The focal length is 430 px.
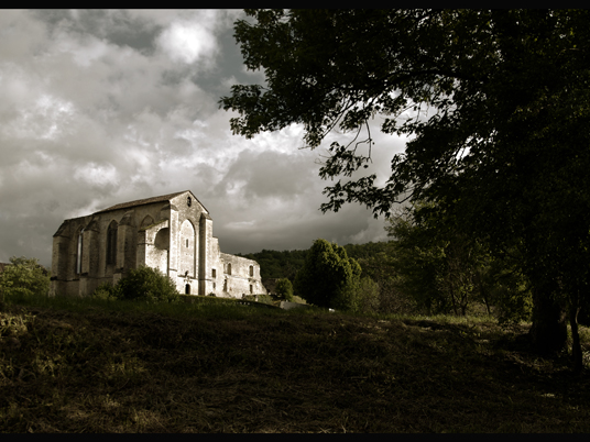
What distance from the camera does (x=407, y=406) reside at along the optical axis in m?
5.09

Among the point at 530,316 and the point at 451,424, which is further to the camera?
the point at 530,316

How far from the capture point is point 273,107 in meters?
8.03

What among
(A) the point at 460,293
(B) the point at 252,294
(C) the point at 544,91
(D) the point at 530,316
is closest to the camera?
(C) the point at 544,91

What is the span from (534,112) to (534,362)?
4.79 m

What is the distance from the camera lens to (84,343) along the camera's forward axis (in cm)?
576

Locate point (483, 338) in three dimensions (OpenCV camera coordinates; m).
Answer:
(4.22, 2.62, 9.48)

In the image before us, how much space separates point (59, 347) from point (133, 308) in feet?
9.35

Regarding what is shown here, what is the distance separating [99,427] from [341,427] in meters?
2.23

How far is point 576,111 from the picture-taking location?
18.5 feet

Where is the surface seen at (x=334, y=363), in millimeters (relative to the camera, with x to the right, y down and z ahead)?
(584, 2124, 6368)

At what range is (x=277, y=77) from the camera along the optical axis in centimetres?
773

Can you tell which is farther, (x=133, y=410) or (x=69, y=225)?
(x=69, y=225)

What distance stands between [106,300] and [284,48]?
6.49m

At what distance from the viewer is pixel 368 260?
104 ft

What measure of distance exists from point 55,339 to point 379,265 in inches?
1014

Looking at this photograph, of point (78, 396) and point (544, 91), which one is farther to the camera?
point (544, 91)

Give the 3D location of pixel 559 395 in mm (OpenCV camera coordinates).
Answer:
(4027, 2654, 6429)

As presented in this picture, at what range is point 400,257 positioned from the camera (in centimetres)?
2373

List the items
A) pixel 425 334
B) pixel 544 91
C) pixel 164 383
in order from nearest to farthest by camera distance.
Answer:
pixel 164 383, pixel 544 91, pixel 425 334

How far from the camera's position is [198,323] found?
738 centimetres

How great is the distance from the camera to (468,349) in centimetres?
834

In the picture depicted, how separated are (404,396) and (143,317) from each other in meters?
4.39
